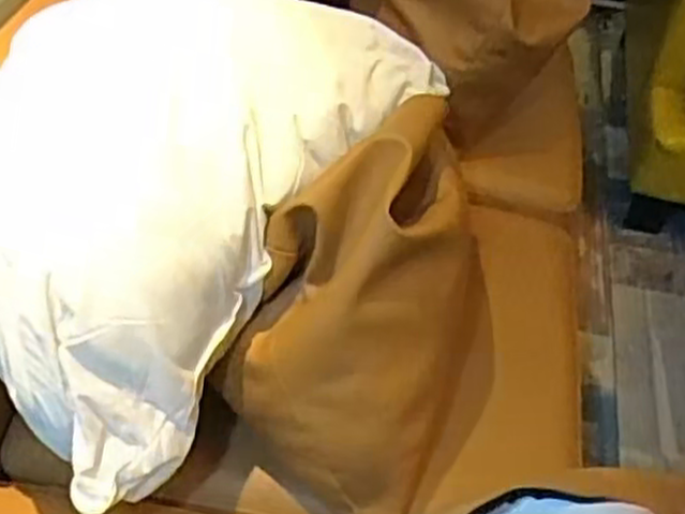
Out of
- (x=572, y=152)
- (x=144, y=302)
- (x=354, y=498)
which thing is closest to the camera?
(x=144, y=302)

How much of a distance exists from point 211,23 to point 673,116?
51.77 inches

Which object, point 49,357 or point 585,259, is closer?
point 49,357

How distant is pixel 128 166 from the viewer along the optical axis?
101.5cm

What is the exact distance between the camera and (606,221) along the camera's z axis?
200.4cm

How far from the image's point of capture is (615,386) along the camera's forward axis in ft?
5.546

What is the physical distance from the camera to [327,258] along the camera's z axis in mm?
880

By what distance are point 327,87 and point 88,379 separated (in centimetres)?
44.1

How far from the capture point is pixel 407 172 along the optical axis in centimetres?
83.1

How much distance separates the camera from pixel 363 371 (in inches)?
32.78

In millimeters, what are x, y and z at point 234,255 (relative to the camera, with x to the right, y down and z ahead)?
(-105, -2, 826)

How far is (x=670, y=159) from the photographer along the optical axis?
1684 millimetres

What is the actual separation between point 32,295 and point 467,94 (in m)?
0.723

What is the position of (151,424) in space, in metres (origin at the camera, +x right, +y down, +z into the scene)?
(-0.178, 0.155, 0.804)

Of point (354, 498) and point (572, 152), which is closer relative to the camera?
point (354, 498)

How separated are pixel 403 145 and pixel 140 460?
1.283 ft

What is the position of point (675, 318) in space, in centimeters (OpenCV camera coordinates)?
(70.3, 12.7, 182.3)

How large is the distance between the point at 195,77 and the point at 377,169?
0.955ft

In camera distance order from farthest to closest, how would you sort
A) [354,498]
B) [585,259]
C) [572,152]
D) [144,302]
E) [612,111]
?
[612,111], [585,259], [572,152], [354,498], [144,302]

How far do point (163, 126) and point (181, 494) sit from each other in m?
0.426

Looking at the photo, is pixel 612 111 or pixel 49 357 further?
pixel 612 111

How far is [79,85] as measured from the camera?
38.03 inches

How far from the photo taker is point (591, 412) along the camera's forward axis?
1654mm
